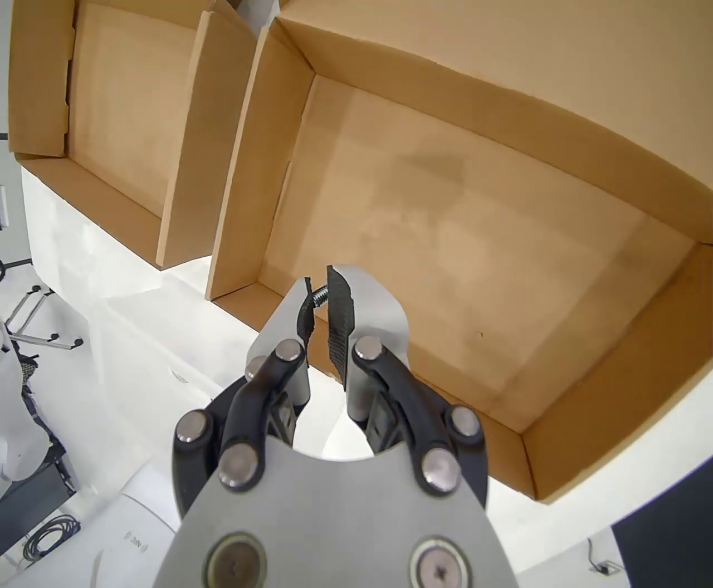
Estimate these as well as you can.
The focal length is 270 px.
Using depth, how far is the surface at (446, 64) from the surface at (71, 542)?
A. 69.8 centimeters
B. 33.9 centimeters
A
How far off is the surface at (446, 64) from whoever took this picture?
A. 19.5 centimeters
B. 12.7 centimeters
B
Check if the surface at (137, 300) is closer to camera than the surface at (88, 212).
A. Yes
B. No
B
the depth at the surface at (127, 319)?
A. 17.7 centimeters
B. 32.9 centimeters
B
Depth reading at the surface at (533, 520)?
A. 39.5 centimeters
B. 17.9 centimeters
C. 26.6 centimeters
C
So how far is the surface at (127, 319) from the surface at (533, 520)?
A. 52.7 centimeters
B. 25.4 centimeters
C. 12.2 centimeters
A
